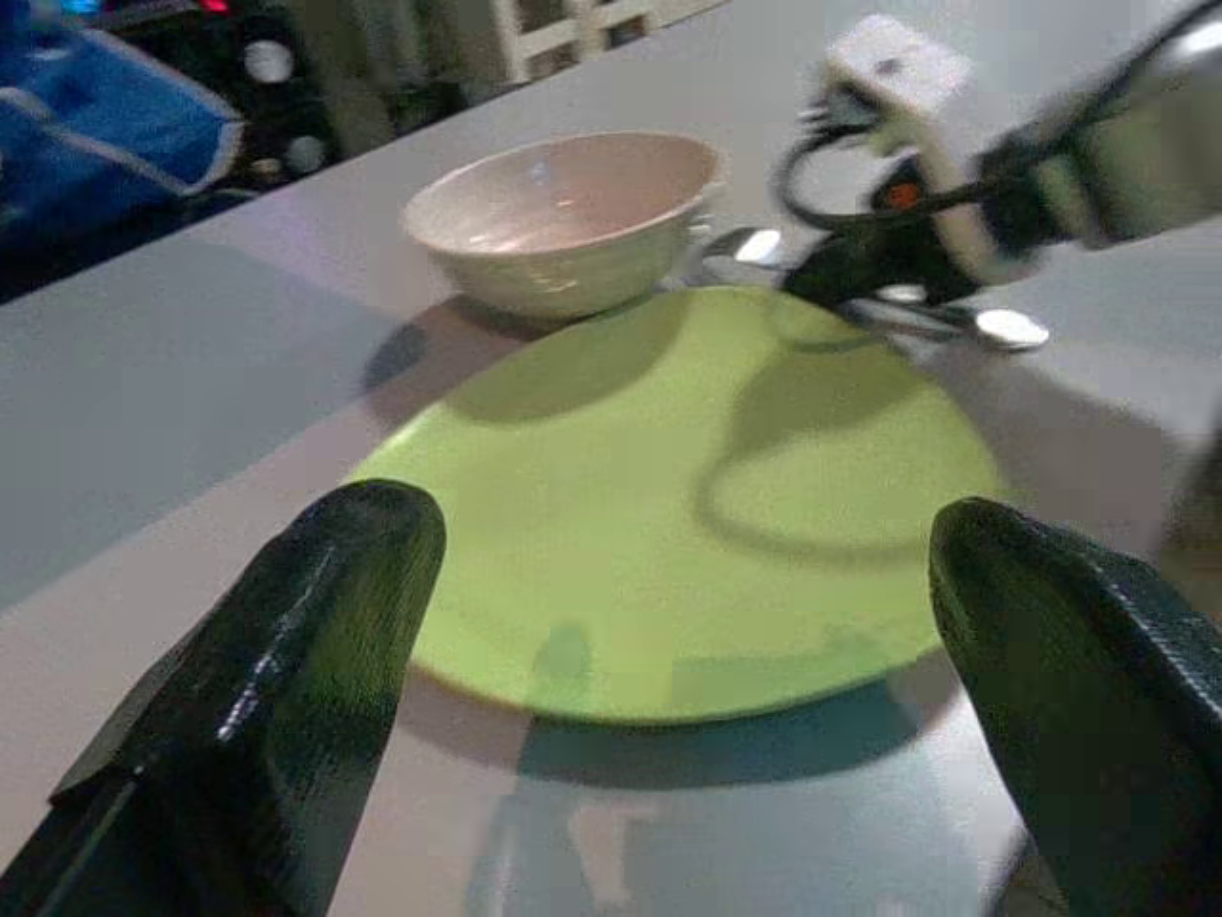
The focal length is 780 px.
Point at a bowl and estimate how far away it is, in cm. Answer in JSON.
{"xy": [554, 230], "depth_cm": 43.8}
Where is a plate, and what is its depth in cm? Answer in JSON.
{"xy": [690, 491], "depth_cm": 27.8}
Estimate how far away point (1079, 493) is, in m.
0.25
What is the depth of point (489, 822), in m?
0.20
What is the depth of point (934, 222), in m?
0.30
